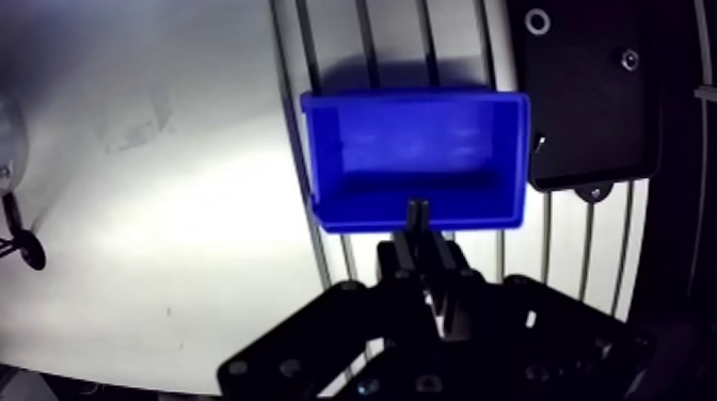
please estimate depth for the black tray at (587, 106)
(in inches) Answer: about 12.5 in
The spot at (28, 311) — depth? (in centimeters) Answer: about 48.0 cm
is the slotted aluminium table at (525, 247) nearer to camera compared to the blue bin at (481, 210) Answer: no
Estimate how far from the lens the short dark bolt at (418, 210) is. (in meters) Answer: about 0.173 m
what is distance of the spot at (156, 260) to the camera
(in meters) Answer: about 0.414 m
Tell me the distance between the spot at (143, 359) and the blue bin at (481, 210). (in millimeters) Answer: about 462 mm
